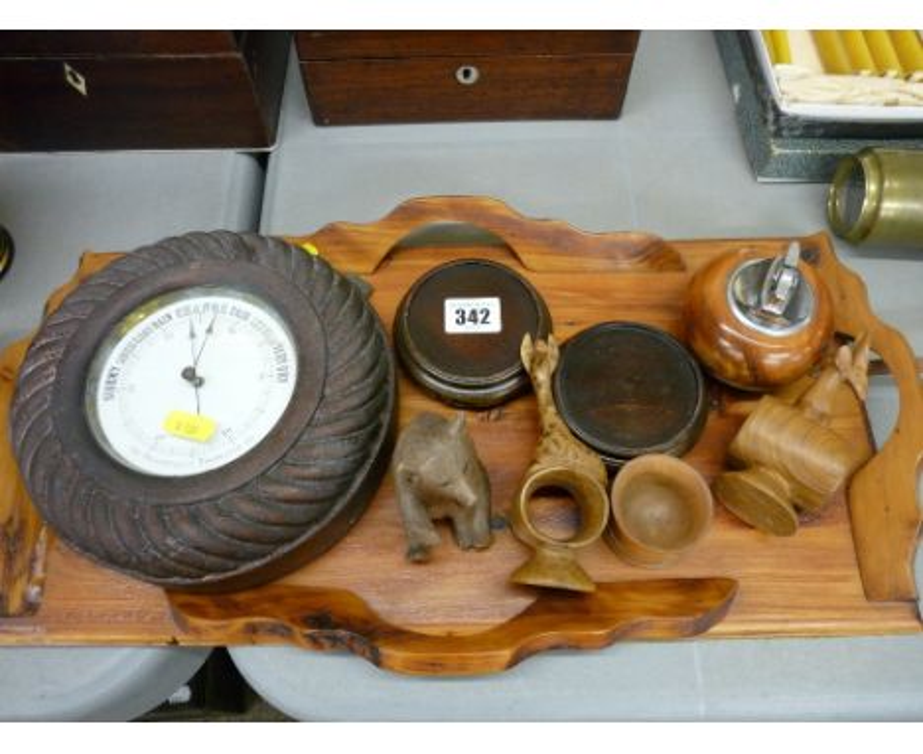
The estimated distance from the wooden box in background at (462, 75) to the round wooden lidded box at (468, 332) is 28 centimetres.
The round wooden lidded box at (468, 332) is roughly 9 centimetres across.
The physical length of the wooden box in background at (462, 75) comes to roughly 26 centimetres.
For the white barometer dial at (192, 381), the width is 13 centimetres.
